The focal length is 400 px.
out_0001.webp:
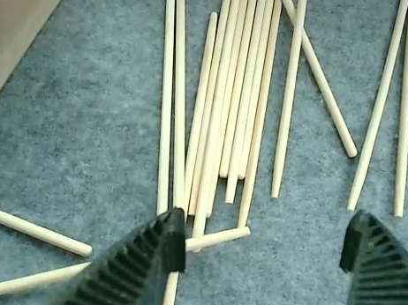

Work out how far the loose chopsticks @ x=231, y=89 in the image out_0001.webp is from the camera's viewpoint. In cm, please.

The depth is 23.8 centimetres.

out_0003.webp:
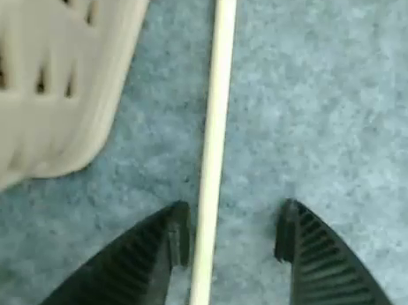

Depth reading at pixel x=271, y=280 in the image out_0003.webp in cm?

Its depth is about 11.7 centimetres.

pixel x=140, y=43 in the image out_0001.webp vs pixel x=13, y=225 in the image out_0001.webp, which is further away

That's pixel x=140, y=43 in the image out_0001.webp.

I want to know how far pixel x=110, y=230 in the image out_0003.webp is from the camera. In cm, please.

The depth is 11.3 centimetres.

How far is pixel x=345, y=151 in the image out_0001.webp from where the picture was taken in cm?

Depth: 23.3 centimetres.

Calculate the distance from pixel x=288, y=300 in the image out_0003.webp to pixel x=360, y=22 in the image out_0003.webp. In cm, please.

The distance is about 8.1 centimetres.

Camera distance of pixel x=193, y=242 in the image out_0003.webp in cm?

That's 11.7 centimetres.

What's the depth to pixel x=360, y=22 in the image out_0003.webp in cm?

Roughly 10.5 centimetres from the viewpoint.

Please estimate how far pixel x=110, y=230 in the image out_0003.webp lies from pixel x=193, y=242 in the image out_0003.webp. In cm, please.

Just about 2.4 centimetres.

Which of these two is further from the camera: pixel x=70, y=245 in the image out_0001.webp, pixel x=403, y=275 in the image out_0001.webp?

It's pixel x=70, y=245 in the image out_0001.webp.

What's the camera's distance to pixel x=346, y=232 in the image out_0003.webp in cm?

About 11.6 centimetres from the camera.

